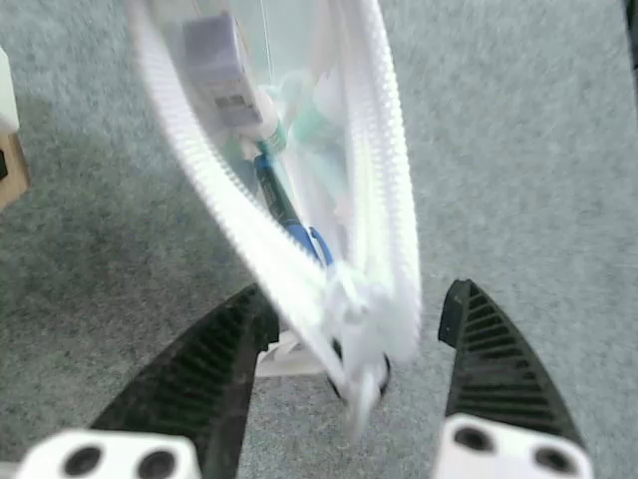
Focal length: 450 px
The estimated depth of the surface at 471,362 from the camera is 9.7 centimetres.
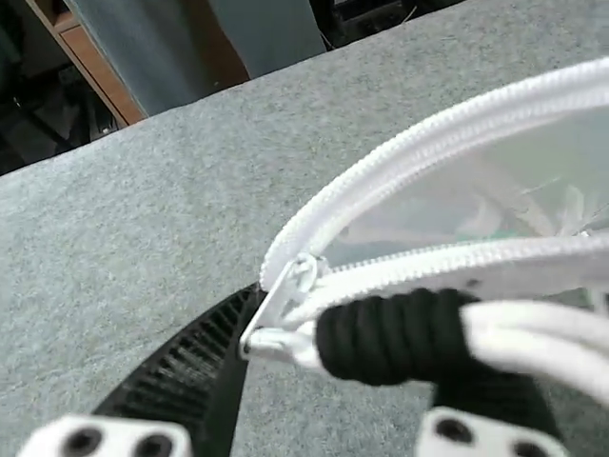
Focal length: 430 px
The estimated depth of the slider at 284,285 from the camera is 11.2 centimetres.
